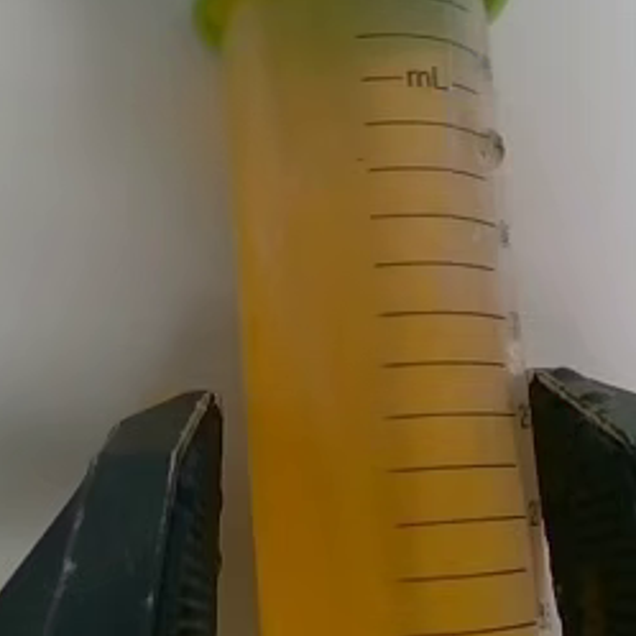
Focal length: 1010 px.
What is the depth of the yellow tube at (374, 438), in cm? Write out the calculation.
True size ≈ 2.6 cm
Edge pixels: (250, 447), (525, 428)
Size in the image = √((525 - 250)² + (447 - 428)²) = 276 px
Depth = focal length × true size / size in the image = 1010 × 2.6 / 276 = 9.5 cm
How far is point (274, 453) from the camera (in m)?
0.096
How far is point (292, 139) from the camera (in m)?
0.098
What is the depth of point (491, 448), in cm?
9.2
